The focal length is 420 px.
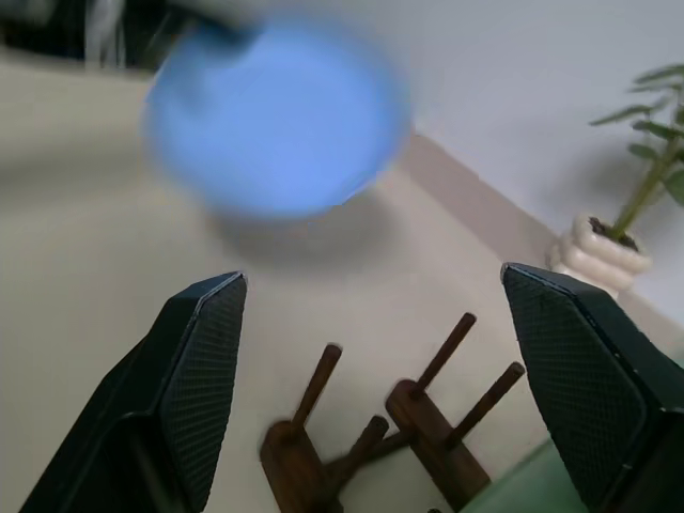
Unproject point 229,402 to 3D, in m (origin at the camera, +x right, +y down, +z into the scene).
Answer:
(-0.023, 0.031, 0.089)

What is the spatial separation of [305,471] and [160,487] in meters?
0.170

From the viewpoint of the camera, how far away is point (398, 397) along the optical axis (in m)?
0.280

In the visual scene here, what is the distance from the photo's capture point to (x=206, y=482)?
73mm

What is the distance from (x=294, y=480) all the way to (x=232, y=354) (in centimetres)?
14.9

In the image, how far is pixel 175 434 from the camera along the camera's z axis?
0.062 m

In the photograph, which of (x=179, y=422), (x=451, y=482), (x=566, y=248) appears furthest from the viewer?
(x=566, y=248)

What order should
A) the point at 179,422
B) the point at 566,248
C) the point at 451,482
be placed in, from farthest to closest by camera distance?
the point at 566,248
the point at 451,482
the point at 179,422

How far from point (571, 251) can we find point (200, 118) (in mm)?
462

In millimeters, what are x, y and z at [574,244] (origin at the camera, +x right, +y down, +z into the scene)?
(296, -16, 525)

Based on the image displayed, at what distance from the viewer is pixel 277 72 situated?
0.298 metres

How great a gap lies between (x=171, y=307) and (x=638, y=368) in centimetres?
7.5

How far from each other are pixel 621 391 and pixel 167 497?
70mm

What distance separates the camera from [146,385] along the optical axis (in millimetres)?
60

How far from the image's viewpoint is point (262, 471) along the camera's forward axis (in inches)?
9.06

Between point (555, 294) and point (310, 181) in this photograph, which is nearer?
point (555, 294)

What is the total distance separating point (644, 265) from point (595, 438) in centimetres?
53.8

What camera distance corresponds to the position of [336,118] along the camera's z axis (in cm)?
30.2

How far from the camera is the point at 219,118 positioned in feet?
0.946

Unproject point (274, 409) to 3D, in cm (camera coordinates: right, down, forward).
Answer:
(-4.0, 9.4, 25.8)

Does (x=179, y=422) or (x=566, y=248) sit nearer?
(x=179, y=422)

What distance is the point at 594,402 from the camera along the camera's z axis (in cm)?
6.8

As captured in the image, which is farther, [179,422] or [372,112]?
[372,112]
